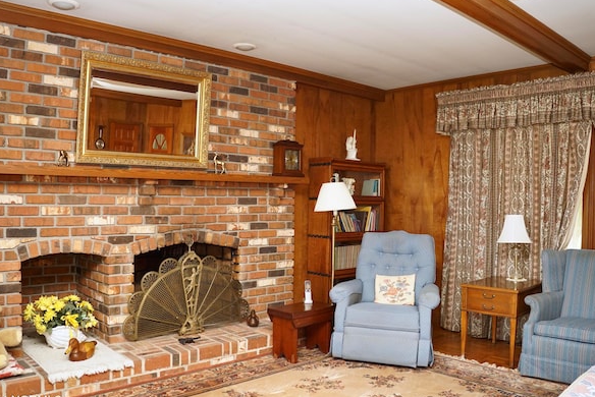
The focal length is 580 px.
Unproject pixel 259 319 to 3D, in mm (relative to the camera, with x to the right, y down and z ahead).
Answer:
(-328, 1037, 4933)

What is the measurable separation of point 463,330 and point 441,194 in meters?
1.53

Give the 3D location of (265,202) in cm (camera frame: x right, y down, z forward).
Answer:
(-28, 3, 505)

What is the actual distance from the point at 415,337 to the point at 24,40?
3.28 meters

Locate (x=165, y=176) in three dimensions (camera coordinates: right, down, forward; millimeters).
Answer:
(-944, -157, 4117)

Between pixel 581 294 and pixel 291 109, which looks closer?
pixel 581 294

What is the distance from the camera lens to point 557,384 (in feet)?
12.4

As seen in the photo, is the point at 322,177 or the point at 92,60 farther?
the point at 322,177

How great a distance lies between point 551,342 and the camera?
382 cm

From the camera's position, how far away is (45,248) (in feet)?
12.4

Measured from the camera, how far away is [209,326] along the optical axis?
4.66 m

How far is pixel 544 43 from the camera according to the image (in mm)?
3979

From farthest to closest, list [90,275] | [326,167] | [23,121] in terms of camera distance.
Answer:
[326,167] → [90,275] → [23,121]

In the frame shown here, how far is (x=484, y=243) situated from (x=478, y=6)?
251cm

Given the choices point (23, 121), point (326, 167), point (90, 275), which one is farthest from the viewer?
point (326, 167)

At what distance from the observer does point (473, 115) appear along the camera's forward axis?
5.22 m

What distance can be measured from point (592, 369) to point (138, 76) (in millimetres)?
3376

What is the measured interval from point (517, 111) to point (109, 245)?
11.5ft

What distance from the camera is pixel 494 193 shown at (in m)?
5.14

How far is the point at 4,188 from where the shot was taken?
361 cm

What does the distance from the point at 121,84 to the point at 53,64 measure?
46 centimetres

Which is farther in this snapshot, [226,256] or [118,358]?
[226,256]

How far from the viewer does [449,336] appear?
203 inches
